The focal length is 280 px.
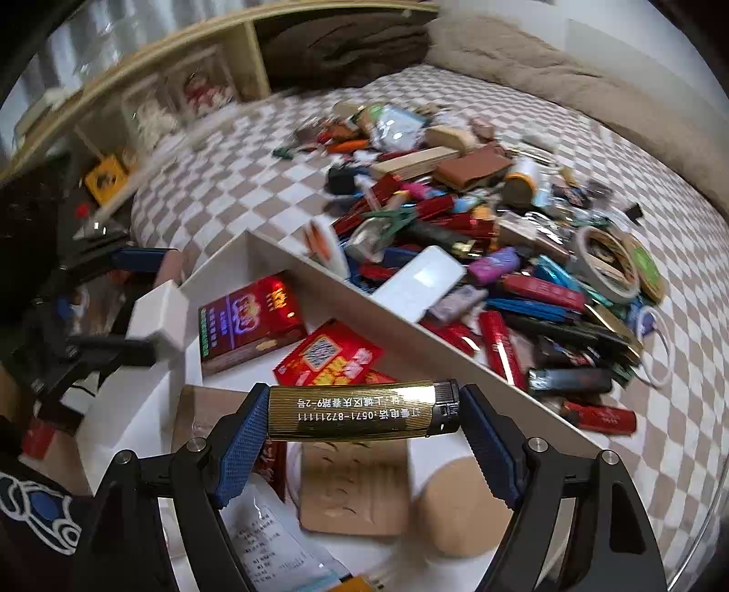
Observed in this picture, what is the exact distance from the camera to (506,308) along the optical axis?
0.690 ft

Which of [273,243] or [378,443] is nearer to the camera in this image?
[378,443]

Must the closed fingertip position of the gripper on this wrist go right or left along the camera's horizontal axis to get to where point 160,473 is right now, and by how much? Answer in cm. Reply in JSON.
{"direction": "left", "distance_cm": 6.4}

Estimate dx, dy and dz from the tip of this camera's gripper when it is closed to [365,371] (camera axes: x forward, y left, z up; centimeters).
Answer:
(4.8, 0.2, -0.1)

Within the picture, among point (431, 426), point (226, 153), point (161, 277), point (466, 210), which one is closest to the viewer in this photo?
point (431, 426)

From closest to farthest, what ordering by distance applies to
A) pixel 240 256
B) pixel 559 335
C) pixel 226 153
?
pixel 559 335, pixel 240 256, pixel 226 153

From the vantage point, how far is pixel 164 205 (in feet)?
1.157

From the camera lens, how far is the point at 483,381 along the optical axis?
0.150 m

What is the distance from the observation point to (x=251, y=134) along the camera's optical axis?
1.480 feet

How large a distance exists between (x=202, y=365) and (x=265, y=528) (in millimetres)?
131

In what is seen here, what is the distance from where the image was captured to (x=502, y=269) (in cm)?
22.1

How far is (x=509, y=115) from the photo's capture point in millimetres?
497

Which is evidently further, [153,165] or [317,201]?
[153,165]

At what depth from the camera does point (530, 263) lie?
23.2cm

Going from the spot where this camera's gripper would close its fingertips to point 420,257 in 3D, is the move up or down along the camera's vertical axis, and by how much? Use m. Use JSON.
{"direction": "up", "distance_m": 0.084}

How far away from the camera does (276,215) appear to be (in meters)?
0.297

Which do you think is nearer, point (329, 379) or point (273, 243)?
point (329, 379)

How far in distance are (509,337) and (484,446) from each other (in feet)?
0.457

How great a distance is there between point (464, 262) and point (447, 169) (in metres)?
0.139

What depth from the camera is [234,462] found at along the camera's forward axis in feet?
0.235

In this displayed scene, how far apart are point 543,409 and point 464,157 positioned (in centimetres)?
30.8

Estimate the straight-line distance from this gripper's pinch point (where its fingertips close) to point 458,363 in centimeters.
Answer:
5.8

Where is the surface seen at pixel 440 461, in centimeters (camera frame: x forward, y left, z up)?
(16.0, -4.7, -9.6)

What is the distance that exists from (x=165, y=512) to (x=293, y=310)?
199 millimetres

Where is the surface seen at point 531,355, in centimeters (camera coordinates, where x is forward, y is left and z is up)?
(19.4, -13.0, -3.3)

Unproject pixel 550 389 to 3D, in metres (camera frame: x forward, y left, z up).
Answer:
(0.167, -0.132, -0.055)

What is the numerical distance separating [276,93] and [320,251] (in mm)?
646
